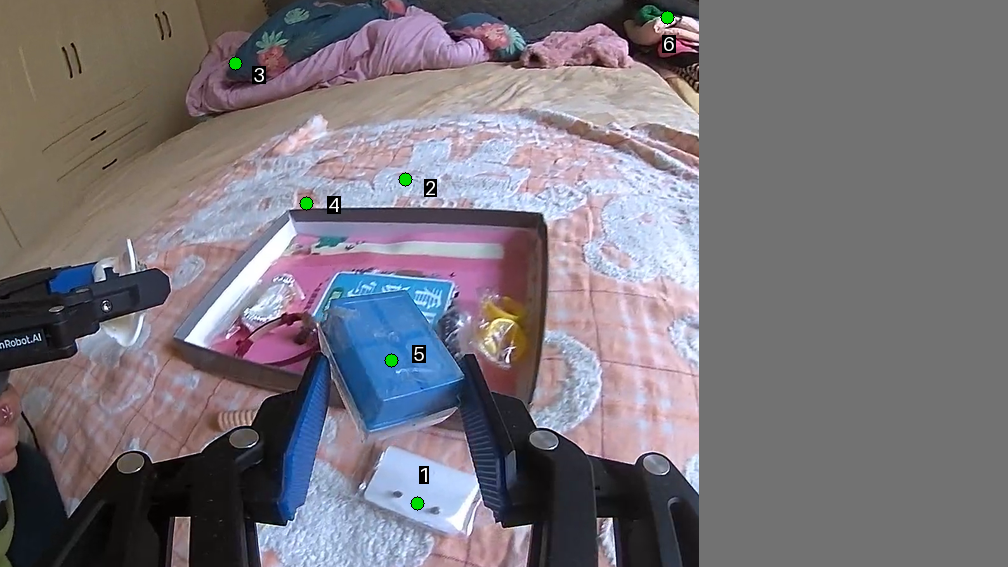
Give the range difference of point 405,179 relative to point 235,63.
About -872 mm
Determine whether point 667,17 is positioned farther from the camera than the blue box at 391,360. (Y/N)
Y
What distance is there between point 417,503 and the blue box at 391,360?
About 156 mm
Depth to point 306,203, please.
About 563 mm
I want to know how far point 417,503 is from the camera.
About 210 mm
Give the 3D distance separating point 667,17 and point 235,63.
About 1800 mm
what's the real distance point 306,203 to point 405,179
About 150 mm
